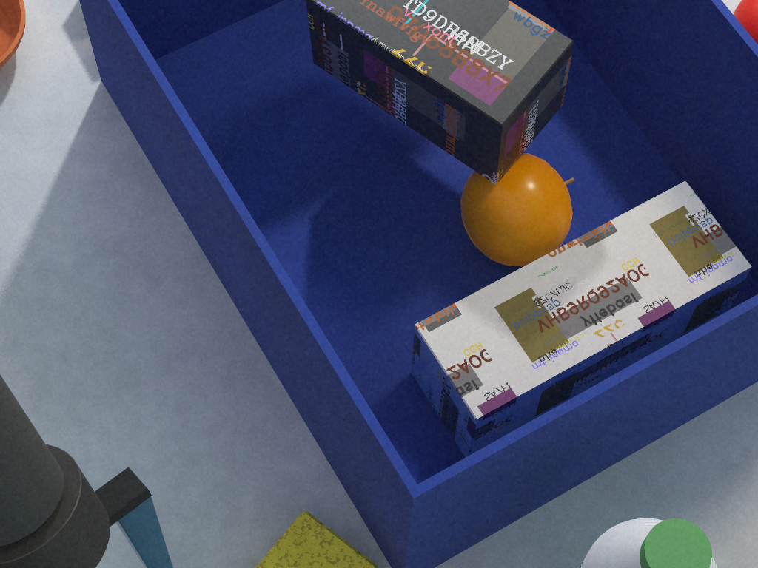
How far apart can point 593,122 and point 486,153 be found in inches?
6.05

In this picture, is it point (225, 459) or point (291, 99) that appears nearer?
point (225, 459)

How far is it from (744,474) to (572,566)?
121mm

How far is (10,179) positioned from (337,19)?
0.851 ft

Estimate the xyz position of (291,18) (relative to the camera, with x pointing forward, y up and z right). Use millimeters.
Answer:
(1039, 183, -61)

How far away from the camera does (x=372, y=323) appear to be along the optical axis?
942 mm

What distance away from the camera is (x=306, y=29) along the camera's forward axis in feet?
3.40

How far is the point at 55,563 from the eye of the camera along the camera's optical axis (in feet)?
2.06

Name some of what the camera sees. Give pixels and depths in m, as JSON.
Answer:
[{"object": "box", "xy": [576, 316], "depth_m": 0.867}]

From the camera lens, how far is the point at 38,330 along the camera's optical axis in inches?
36.96

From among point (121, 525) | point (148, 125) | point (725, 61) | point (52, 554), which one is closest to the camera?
point (52, 554)

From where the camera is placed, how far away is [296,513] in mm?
891

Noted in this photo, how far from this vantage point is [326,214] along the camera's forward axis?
0.97 metres

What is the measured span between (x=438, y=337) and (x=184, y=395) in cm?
16.9

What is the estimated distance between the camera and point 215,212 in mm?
848

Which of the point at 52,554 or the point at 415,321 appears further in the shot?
the point at 415,321

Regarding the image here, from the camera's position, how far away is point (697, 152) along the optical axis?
948mm

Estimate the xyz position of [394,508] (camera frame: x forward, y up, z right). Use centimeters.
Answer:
(77.7, -11.6, 0.8)
